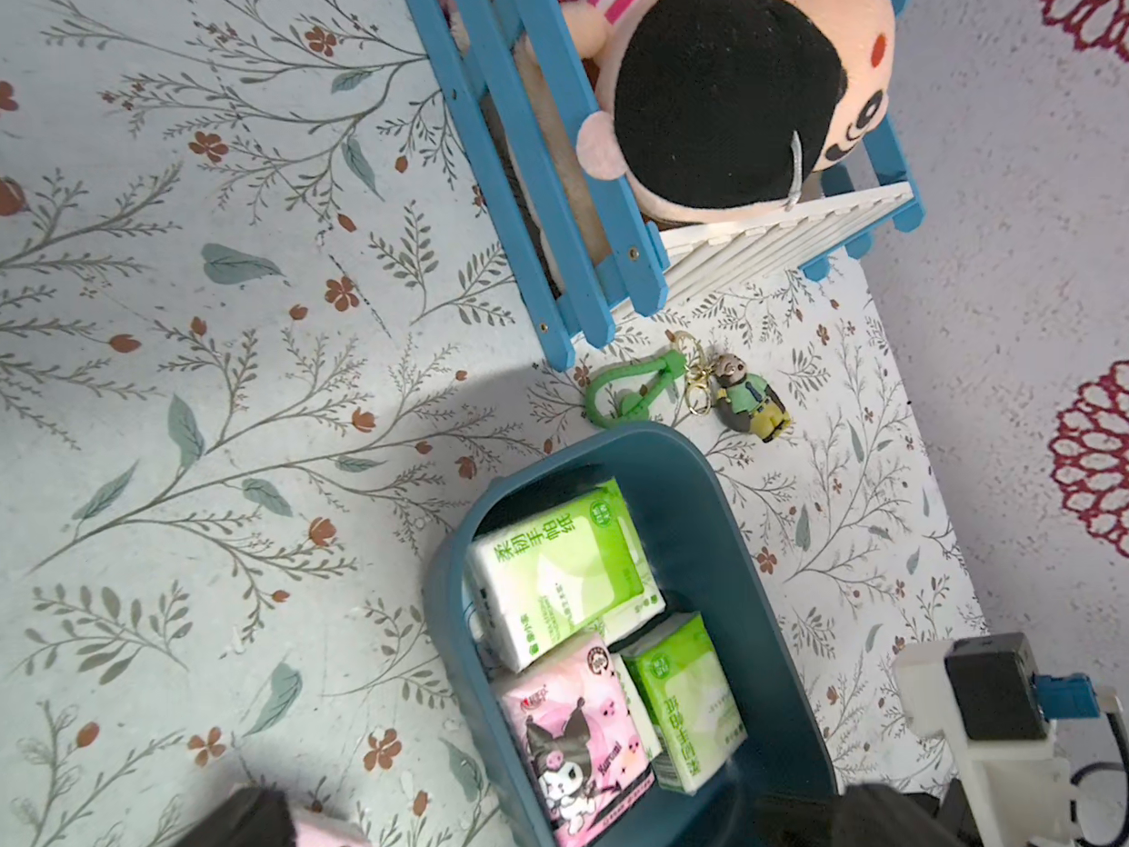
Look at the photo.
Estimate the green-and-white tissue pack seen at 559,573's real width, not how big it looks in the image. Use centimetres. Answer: 5.1 centimetres.
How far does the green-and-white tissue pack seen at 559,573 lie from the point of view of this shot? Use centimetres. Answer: 27.1 centimetres.
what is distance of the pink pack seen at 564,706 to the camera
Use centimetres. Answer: 26.0 centimetres.
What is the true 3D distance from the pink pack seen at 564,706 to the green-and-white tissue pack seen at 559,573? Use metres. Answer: 0.053 metres.
